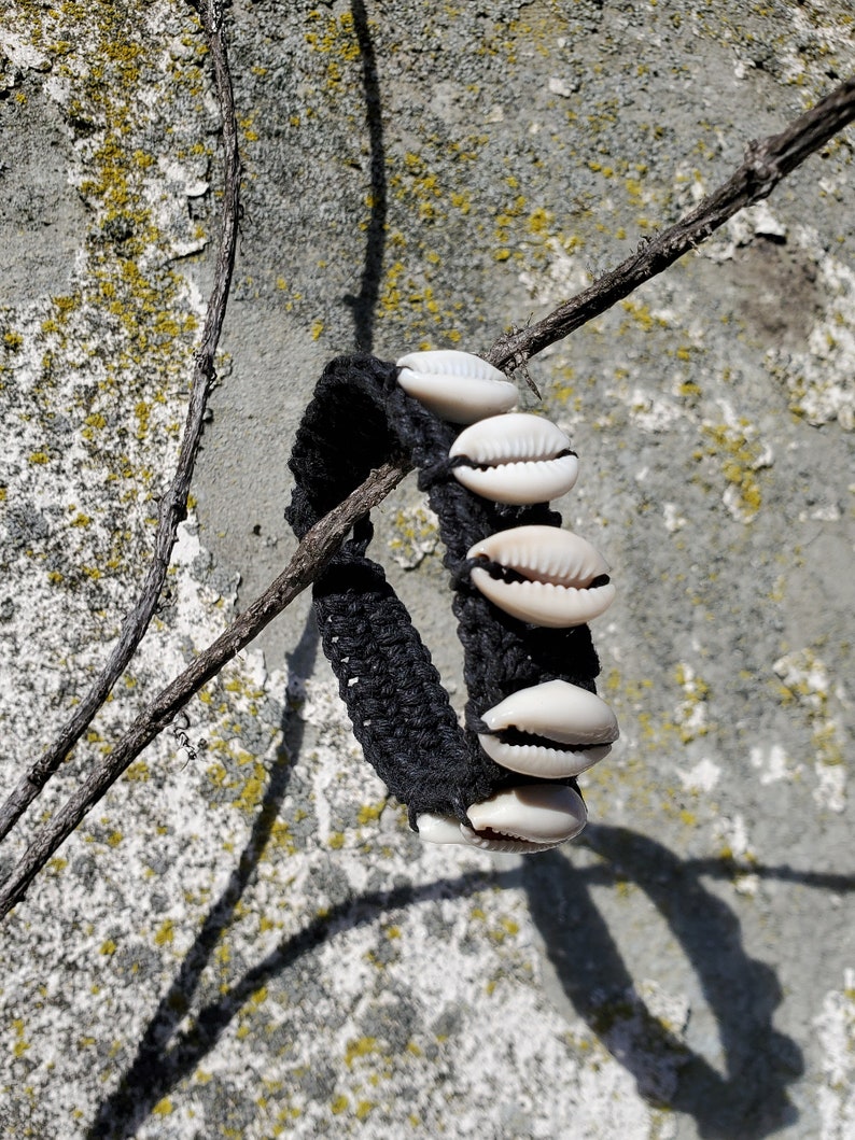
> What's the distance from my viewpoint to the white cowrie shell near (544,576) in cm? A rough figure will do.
roughly 17 centimetres
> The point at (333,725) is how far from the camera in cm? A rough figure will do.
roughly 24 centimetres
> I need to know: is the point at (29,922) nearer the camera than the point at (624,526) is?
yes
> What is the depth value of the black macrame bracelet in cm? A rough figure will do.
roughly 21 centimetres
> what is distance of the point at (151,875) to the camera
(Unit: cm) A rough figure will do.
roughly 23 centimetres
